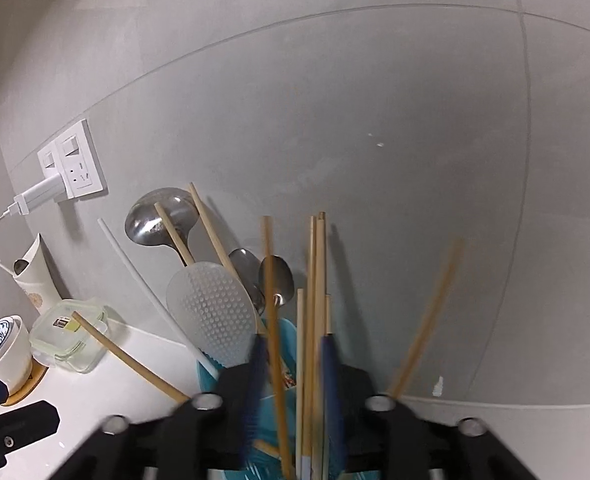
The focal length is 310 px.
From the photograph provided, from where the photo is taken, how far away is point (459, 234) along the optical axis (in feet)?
0.594

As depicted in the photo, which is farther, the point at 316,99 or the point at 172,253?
the point at 172,253

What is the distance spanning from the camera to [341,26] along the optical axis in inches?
5.76

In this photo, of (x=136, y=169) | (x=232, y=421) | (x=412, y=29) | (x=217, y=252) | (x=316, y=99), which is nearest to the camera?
(x=232, y=421)

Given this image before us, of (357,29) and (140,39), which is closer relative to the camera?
(357,29)

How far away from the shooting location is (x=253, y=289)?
23.4 centimetres

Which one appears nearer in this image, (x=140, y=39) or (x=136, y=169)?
(x=140, y=39)

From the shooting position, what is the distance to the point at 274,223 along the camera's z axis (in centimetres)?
23.5

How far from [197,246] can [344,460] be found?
19.0 centimetres

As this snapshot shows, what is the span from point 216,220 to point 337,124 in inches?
5.20

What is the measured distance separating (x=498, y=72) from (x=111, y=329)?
24.16 inches

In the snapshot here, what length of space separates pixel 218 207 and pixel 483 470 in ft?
0.800

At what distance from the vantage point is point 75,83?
240 mm

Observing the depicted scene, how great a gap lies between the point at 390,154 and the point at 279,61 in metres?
0.091

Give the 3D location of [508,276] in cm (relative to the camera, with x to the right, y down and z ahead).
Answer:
(15.1, 2.2, 17.7)

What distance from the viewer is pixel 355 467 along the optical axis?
0.060 metres

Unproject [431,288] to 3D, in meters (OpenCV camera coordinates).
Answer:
(0.101, 0.034, 0.208)

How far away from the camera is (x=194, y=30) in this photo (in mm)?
176

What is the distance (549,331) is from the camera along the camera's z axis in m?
0.178

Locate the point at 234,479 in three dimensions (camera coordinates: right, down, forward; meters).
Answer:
(-0.036, 0.137, 0.134)

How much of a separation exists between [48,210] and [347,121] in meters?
0.504

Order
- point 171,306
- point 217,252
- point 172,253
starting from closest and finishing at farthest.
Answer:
point 171,306 → point 217,252 → point 172,253

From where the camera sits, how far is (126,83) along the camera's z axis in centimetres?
22.0
